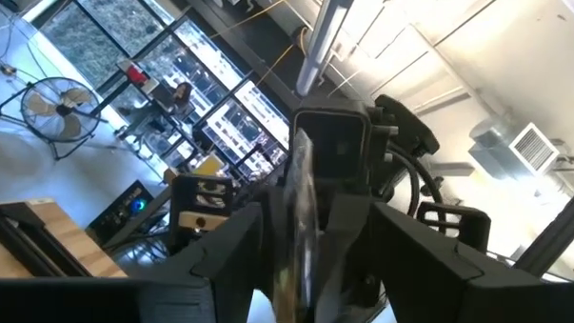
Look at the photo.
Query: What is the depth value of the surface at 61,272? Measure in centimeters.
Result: 53.5
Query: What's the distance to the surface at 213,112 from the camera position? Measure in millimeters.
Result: 4334
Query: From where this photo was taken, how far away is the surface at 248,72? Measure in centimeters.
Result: 446.8
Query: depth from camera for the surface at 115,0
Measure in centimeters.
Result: 441.5
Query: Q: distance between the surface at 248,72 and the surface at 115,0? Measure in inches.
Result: 85.0
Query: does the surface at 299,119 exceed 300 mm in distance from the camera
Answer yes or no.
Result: no
